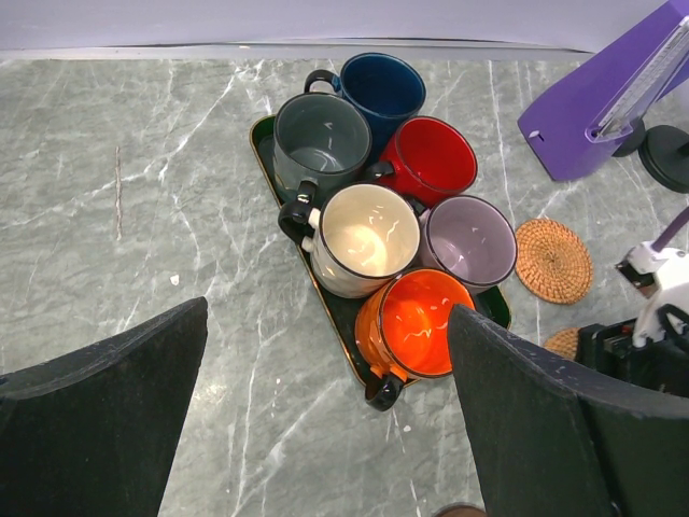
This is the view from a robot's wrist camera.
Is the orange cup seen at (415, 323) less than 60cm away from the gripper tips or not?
Yes

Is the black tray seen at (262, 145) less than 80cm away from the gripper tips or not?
Yes

